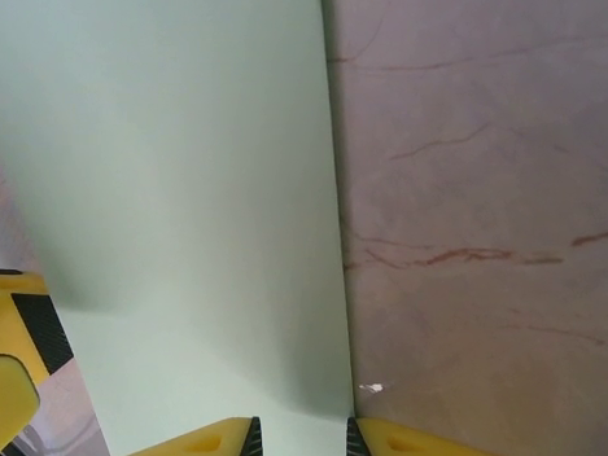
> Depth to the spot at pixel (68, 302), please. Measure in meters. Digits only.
0.140
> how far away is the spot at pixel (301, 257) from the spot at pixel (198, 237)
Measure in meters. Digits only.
0.023
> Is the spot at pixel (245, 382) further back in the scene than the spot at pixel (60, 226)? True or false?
false
